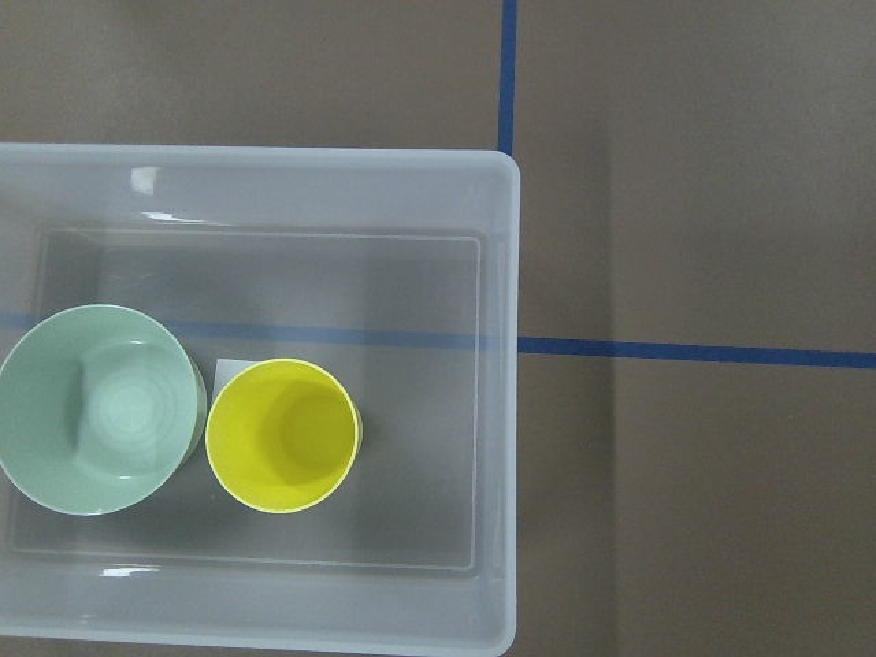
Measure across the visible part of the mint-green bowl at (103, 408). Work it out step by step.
Real span ≈ 12.0 cm
Edge pixels: (103, 304), (103, 513)
Span in pixels = 513 - 304 = 209 px
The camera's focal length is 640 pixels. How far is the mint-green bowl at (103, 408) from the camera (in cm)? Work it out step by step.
Depth = focal length × real span / span in pixels = 640 × 12.0 / 209 = 36.7 cm
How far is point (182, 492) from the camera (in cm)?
40.1
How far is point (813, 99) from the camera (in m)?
0.423
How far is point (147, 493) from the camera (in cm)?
36.0
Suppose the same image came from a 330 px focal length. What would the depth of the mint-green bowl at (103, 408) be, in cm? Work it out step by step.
Depth = focal length × real span / span in pixels = 330 × 12.0 / 209 = 18.9 cm
